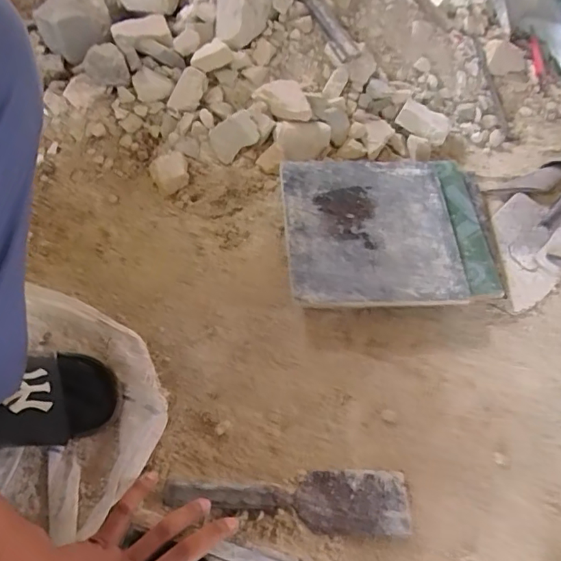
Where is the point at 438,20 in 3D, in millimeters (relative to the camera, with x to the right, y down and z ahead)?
(315, -518, 1013)

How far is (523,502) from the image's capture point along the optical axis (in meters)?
0.596

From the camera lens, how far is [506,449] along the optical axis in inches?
24.87

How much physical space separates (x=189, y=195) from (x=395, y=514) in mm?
550

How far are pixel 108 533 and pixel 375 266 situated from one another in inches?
18.76

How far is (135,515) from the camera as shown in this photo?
43.2 centimetres

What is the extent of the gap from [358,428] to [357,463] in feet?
0.143

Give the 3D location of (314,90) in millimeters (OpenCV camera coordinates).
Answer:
(62, -344, 920)

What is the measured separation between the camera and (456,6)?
1.103m

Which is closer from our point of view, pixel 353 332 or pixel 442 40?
pixel 353 332

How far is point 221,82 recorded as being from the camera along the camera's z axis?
0.906 m

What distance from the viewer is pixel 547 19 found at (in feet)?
3.994

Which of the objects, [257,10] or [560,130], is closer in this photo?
[257,10]

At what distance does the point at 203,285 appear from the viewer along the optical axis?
723 millimetres

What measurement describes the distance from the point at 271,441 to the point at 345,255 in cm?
27.9

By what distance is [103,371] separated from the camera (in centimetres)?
63.2

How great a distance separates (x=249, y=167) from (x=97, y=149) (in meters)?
0.254

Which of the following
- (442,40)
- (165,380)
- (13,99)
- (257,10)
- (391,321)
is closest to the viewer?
(13,99)

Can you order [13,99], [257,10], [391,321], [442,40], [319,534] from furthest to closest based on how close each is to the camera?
[442,40] > [257,10] > [391,321] > [319,534] > [13,99]

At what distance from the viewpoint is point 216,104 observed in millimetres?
876

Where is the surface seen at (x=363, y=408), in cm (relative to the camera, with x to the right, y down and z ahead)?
(10.6, 16.2, 64.5)

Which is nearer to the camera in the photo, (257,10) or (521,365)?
(521,365)

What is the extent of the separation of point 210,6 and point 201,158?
32.1 cm
